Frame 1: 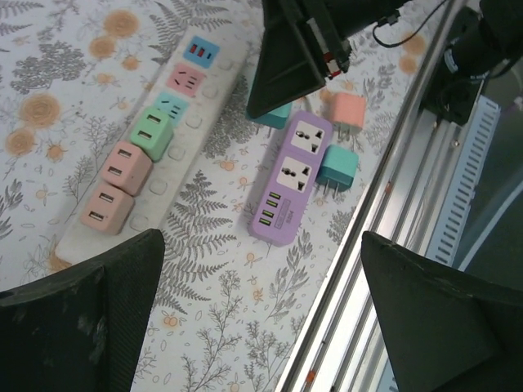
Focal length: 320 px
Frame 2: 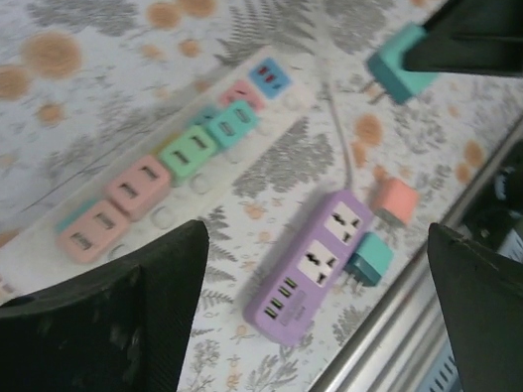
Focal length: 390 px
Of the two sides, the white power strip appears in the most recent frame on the left.
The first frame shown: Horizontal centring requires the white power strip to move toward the right.
